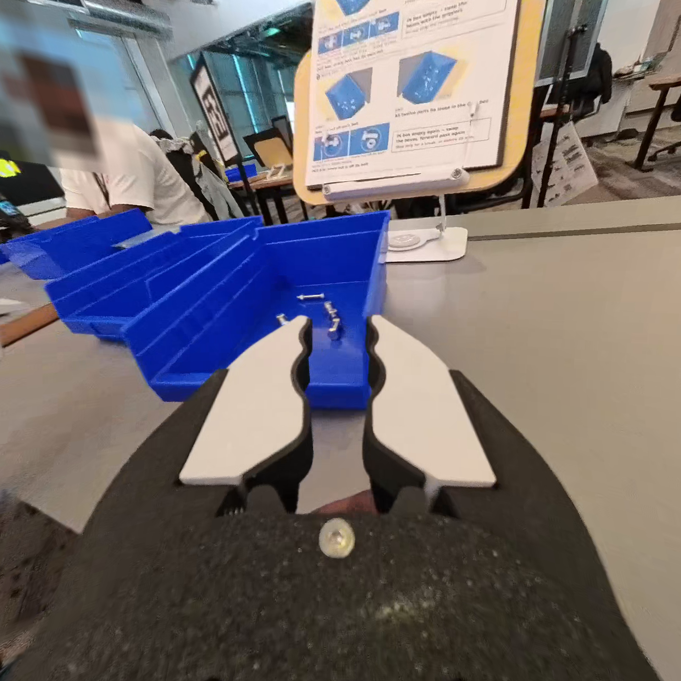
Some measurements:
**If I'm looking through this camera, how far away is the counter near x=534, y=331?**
Close to 11.8 in.

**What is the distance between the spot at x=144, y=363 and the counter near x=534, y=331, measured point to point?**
roughly 15.1 in

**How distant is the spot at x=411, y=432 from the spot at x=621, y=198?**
Around 143.6 in.

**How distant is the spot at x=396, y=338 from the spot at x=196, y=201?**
Somewhere around 62.1 in.

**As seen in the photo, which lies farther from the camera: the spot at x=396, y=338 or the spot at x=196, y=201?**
the spot at x=196, y=201

